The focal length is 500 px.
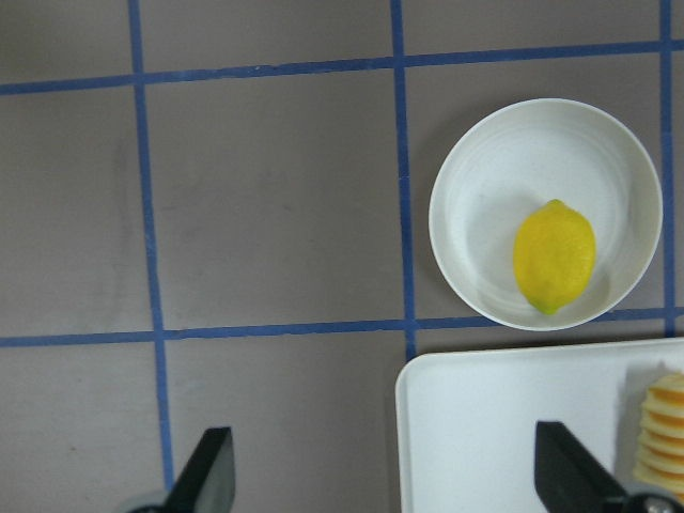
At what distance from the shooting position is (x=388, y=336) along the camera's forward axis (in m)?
0.46

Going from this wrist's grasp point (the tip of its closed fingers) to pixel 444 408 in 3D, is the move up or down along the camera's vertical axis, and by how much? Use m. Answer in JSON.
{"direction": "down", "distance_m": 0.083}

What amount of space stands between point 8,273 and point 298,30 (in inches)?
13.89

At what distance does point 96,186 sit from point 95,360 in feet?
0.54

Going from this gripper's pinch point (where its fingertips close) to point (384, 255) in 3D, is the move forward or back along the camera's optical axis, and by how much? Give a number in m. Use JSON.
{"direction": "forward", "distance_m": 0.295}

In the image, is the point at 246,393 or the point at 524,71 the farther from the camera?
the point at 246,393

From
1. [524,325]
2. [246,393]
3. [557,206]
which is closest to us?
[557,206]

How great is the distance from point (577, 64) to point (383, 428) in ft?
1.22

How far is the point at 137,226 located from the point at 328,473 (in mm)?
297

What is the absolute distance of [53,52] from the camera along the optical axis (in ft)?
1.46

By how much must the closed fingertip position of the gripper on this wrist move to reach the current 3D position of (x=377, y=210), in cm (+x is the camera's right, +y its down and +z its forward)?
(1.9, -10.2, 29.1)

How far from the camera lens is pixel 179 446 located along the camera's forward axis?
480mm

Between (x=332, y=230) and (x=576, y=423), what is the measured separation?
0.950ft

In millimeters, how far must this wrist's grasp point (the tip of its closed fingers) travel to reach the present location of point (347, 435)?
332

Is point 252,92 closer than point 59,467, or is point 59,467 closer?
point 252,92

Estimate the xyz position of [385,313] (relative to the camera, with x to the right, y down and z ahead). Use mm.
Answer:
(39, 52, 461)

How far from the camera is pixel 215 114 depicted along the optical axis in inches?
17.57

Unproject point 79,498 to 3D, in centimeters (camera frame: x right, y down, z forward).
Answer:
(-26.1, 23.8, 48.9)

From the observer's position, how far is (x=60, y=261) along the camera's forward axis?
465 mm

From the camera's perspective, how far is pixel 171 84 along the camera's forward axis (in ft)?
1.46

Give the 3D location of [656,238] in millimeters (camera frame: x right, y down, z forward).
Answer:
(266, -16, 419)

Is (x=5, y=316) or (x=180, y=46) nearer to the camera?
(x=180, y=46)

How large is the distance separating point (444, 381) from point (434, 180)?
185 millimetres

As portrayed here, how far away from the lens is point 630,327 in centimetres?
45.7

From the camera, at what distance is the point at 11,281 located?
18.46 inches

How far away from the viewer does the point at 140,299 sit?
0.47 metres

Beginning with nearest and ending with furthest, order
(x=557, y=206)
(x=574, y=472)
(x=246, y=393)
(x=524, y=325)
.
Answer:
(x=574, y=472), (x=557, y=206), (x=524, y=325), (x=246, y=393)
